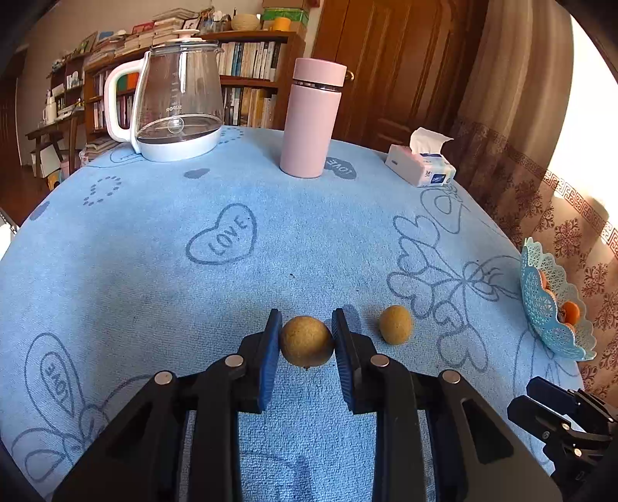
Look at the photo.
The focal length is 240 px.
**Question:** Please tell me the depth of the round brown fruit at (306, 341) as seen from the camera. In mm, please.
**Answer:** About 102mm

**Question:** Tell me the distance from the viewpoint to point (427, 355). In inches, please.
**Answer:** About 5.9in

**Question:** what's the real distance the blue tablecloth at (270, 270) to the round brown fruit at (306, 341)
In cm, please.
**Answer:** About 9.0cm

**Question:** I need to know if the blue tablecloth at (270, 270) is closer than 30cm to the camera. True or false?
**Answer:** True

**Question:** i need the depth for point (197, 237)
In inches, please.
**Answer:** About 7.5in

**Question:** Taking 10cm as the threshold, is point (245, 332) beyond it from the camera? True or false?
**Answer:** True

